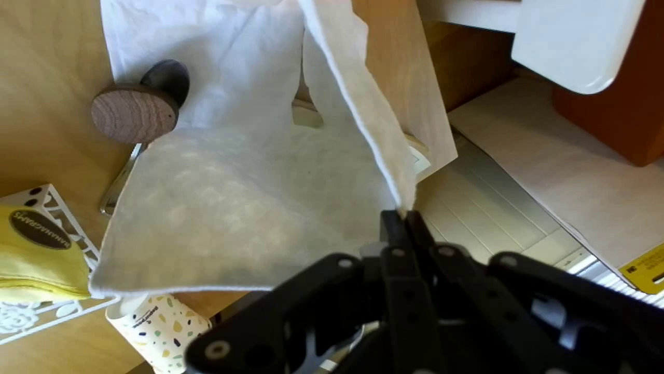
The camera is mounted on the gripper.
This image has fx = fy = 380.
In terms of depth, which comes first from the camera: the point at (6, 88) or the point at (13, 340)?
The point at (6, 88)

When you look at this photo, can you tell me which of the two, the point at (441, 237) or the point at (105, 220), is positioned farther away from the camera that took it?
The point at (441, 237)

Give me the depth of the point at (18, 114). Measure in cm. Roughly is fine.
Roughly 33 cm

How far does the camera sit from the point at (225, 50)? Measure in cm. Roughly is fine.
Roughly 34 cm

